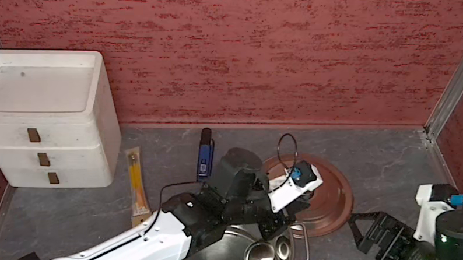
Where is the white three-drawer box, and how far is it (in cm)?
(44, 118), 91.4 cm
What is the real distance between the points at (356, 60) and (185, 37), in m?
0.446
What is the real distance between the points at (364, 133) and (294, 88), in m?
0.257
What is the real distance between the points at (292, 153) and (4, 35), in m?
0.801
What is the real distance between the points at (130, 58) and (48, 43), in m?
0.206
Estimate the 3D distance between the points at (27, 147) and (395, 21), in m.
0.916
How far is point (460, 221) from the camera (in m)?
0.507
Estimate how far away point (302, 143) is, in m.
1.199
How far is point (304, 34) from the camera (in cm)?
103.1
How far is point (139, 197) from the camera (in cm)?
106.0
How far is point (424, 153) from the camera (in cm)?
119.0
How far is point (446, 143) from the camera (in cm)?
121.9
